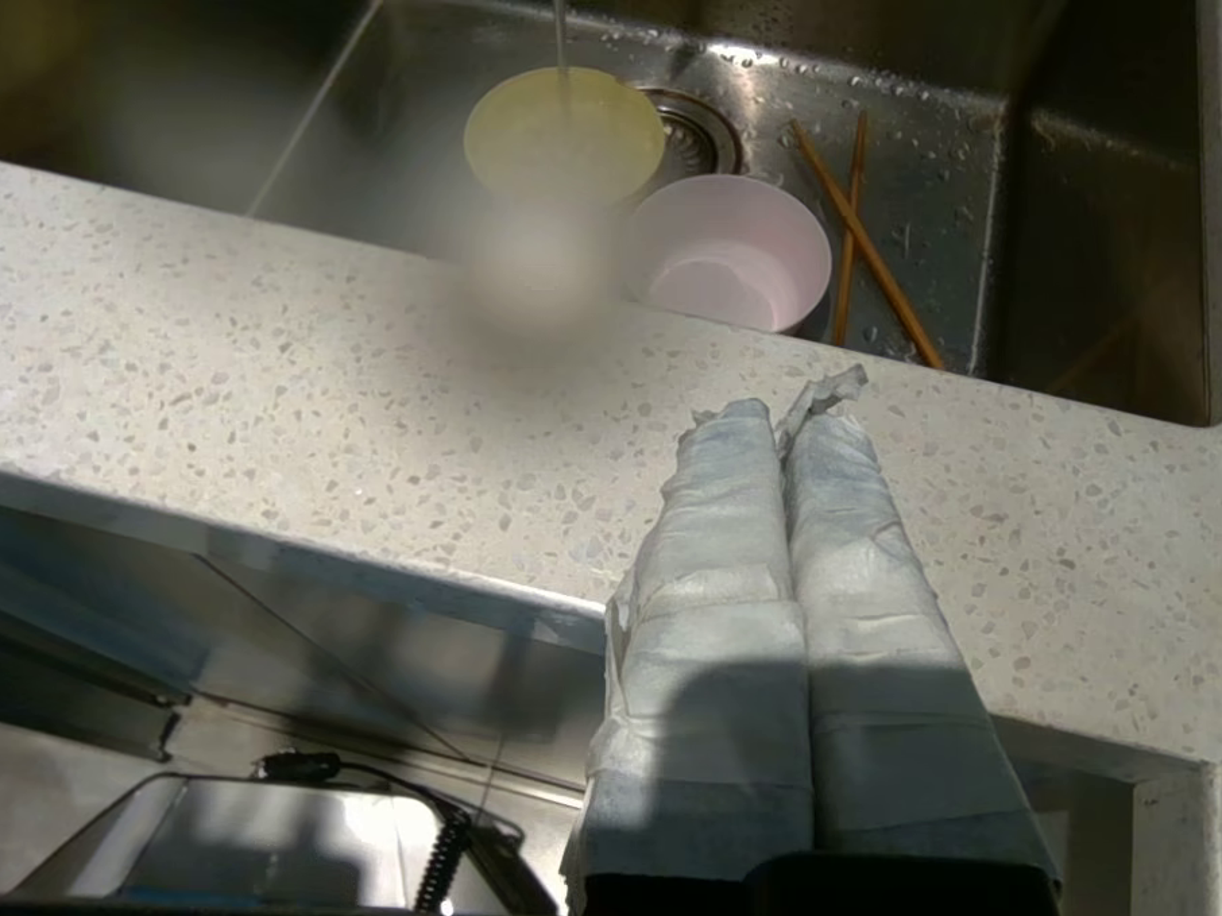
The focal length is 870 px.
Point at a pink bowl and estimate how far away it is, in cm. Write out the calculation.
Position in the image: (724, 248)
Edge pixels: (628, 227), (830, 269)
Size in pixels = √((830 - 628)² + (269 - 227)²) = 206 px
Actual size ≈ 12.6 cm
Depth = focal length · actual size / size in pixels = 870 · 12.6 / 206 = 53.2 cm
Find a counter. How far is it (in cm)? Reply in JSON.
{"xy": [227, 363], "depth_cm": 25.1}
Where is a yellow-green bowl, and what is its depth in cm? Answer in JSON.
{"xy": [563, 135], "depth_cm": 53.6}
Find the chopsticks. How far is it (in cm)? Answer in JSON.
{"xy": [867, 248], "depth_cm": 53.9}
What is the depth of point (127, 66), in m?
0.446
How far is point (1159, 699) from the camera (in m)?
0.214
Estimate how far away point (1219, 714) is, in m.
0.213
